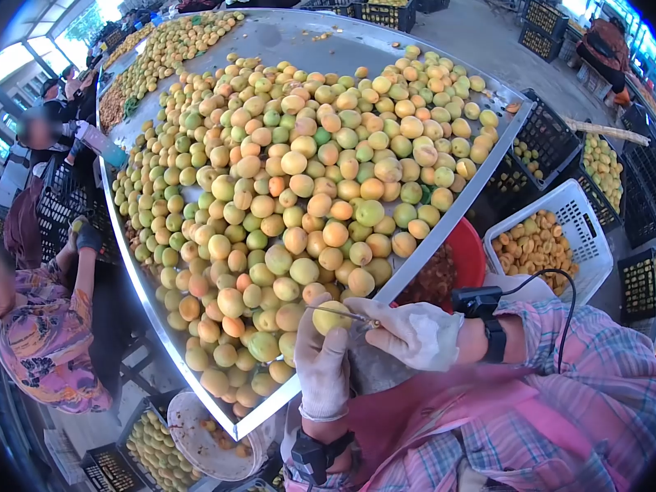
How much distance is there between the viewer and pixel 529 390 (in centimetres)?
18.9

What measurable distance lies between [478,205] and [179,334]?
1.002 meters

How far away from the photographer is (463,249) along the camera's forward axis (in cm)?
62.3

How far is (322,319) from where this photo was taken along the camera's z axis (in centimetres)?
27.2

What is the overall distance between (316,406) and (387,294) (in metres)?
0.191

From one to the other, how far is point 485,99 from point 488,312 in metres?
0.602

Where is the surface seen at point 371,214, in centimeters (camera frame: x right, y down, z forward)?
(6.9, -5.0, 39.5)

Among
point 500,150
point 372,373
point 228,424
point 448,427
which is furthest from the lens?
point 372,373

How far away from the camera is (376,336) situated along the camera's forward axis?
25.6 centimetres

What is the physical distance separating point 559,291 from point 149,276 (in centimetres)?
127.3

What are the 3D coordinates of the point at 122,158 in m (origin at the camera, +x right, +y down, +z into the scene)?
(-0.745, -0.319, 0.639)

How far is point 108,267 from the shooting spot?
35.64 inches

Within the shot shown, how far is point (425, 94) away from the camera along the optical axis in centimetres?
49.4

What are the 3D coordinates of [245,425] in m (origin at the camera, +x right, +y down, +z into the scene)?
(-0.143, 0.308, 0.334)

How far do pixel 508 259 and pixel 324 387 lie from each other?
723 millimetres

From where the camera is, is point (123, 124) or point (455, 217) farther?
point (123, 124)

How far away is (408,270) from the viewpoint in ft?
1.226

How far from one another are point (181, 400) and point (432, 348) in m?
0.680

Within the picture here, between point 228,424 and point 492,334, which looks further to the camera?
point 228,424

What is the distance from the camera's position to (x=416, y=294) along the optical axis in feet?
2.227

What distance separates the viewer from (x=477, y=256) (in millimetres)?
557

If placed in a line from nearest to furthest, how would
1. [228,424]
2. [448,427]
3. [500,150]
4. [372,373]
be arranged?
[448,427]
[228,424]
[500,150]
[372,373]
